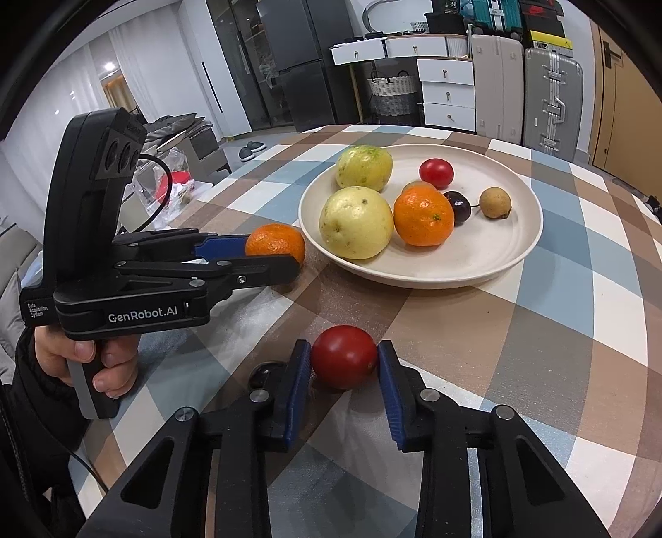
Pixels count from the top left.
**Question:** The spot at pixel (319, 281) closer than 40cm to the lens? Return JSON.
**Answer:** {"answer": true}

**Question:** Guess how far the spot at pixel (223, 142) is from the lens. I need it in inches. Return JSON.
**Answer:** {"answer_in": 111.6}

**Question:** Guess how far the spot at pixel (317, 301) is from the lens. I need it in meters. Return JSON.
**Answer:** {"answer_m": 0.165}

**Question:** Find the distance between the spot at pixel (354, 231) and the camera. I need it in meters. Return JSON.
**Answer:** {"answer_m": 0.145}

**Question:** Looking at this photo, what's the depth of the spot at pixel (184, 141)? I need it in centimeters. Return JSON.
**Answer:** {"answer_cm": 92.9}

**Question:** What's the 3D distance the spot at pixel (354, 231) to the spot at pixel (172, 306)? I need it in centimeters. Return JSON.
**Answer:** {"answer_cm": 10.4}

